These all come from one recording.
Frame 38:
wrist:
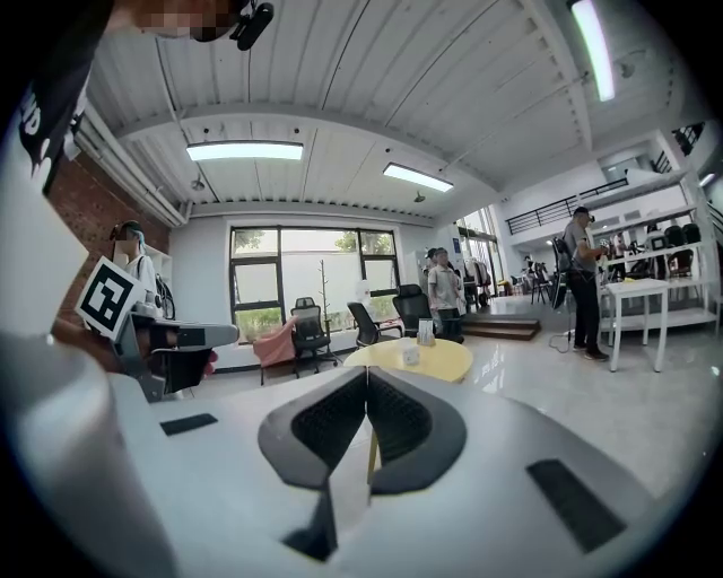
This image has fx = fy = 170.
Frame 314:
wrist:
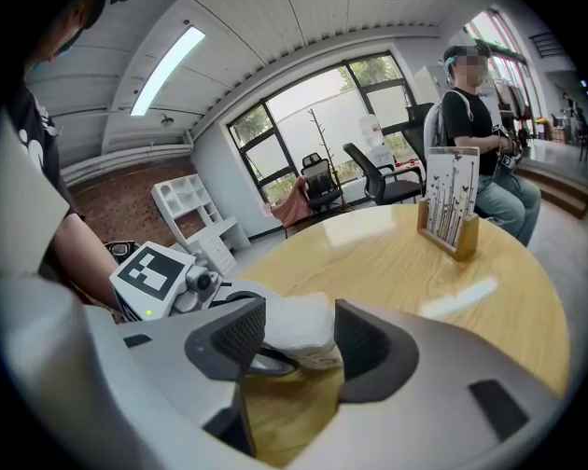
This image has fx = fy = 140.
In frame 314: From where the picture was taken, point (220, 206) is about 3.1 m away.
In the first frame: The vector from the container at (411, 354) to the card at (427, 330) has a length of 0.3 m.
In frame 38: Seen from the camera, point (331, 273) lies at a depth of 3.4 m.
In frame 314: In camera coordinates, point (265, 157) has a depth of 2.7 m.
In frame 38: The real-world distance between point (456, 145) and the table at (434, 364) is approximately 2.7 m.
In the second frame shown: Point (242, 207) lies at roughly 3.0 m from the camera.
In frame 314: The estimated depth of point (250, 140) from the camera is 2.6 m.
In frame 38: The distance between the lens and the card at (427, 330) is 0.9 m.
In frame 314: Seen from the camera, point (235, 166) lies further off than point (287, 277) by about 2.3 m.
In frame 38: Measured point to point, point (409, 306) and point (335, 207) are 2.4 m apart.
